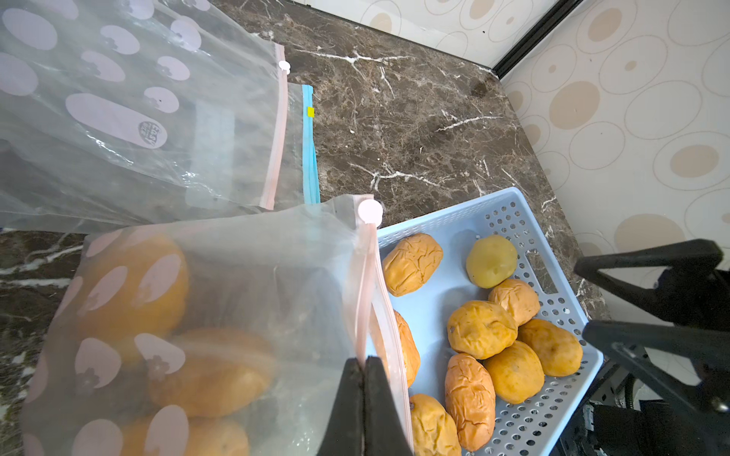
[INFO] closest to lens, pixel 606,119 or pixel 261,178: Pixel 261,178
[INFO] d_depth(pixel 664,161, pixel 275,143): 236 mm
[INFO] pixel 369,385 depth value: 79 mm
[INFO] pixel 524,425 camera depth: 288 mm
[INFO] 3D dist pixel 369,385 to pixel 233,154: 258 mm
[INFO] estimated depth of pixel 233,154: 265 mm
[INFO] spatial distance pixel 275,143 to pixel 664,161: 764 mm
